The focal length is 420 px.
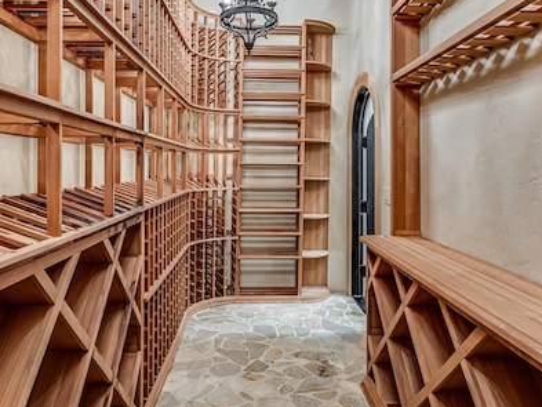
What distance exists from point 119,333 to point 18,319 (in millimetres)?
754

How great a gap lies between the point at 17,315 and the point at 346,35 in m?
4.48

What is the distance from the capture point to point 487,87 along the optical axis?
200 centimetres

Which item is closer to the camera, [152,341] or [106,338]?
[106,338]

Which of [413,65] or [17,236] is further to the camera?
[413,65]

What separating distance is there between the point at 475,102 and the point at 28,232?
2056 mm

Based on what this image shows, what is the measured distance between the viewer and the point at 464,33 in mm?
1687

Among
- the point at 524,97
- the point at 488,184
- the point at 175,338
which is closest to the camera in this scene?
the point at 524,97

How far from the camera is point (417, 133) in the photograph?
2.79 meters

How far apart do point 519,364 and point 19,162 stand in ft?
7.04

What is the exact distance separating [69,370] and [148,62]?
151cm

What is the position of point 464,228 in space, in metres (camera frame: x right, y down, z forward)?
(1.04, 0.13, 2.28)

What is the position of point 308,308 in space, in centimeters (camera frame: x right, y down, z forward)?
(39, 108, 447)

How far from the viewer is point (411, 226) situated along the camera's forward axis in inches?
113

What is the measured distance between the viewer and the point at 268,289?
496cm

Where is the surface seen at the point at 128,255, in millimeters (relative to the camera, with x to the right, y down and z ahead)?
(-762, 272, 2246)

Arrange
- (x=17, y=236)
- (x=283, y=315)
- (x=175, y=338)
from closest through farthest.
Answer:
1. (x=17, y=236)
2. (x=175, y=338)
3. (x=283, y=315)

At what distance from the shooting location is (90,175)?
8.01 feet

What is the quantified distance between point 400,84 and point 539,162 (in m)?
1.28

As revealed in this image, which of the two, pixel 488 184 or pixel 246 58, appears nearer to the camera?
pixel 488 184

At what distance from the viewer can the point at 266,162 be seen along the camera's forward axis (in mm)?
4858

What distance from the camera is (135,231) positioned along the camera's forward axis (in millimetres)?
2264

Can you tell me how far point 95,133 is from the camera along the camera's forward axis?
157cm
